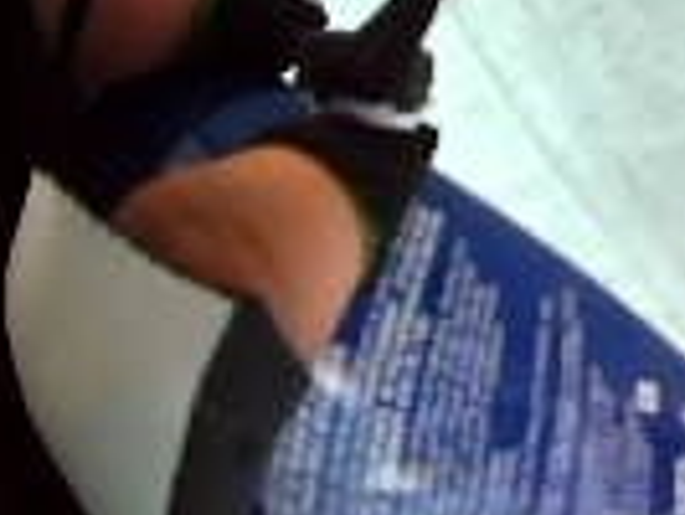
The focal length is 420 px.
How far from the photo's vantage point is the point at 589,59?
108mm

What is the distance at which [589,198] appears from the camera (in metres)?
0.148

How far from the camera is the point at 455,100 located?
170 millimetres

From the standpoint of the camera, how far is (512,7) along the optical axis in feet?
0.391

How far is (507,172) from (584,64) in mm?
68

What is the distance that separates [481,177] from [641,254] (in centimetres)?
8.2

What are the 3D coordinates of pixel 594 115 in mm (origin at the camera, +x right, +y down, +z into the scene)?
(83, -49, 120)

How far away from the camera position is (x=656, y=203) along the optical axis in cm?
12.5

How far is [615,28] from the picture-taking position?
0.305 ft

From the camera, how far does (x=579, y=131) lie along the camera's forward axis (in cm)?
13.0

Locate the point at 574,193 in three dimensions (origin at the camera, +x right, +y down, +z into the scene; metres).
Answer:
(0.093, -0.026, 0.152)

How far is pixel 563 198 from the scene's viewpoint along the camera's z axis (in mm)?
158

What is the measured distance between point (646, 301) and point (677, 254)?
41mm

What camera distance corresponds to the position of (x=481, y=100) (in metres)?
0.158

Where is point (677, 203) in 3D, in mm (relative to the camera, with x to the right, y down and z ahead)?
(118, -17, 118)
